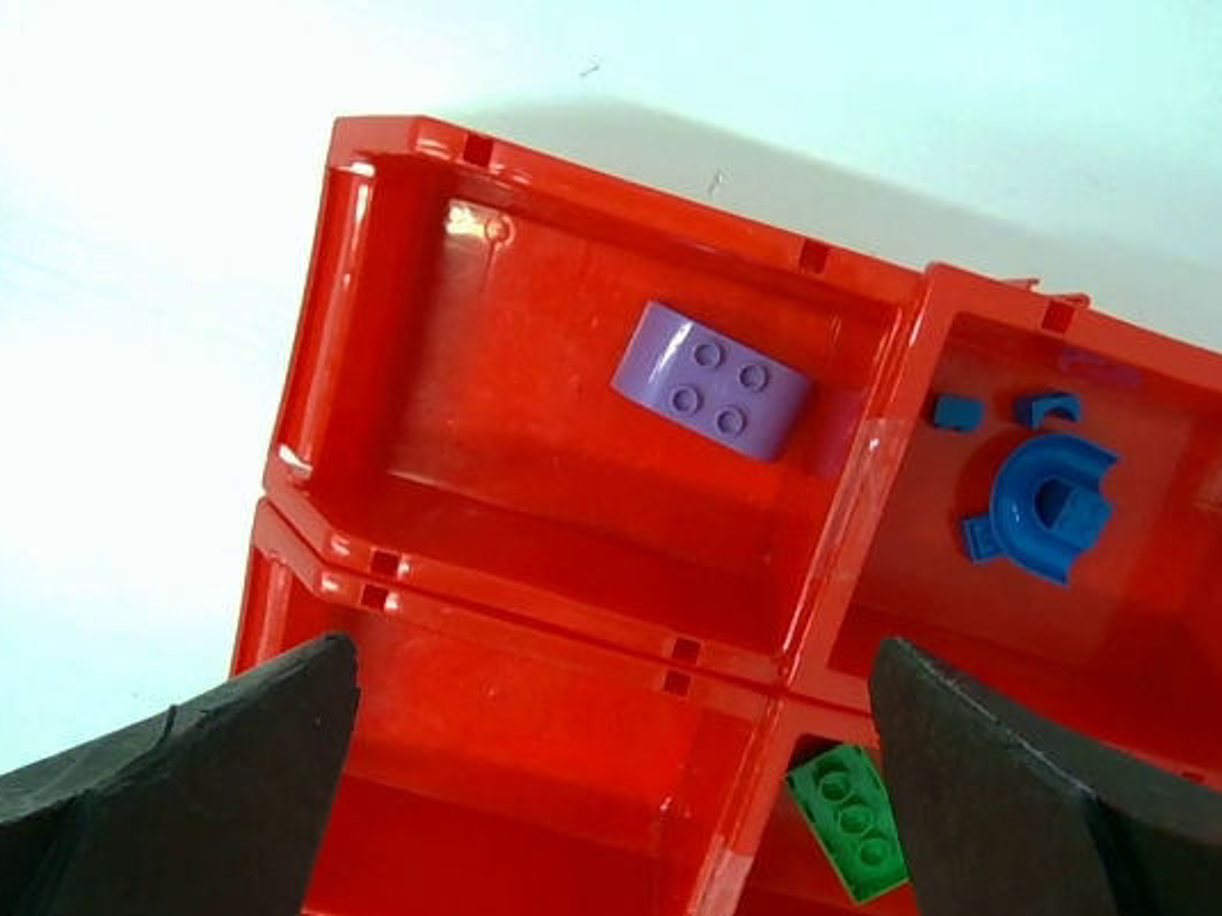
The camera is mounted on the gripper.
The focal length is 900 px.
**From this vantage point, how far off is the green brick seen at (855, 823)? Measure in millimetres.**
333 mm, roughly.

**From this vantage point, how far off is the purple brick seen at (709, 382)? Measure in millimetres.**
292 mm, roughly.

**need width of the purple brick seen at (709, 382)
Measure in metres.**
My estimate is 0.032 m.

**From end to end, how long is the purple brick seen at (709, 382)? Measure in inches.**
It measures roughly 2.4 in.

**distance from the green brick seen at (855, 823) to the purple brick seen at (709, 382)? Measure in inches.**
6.8 in

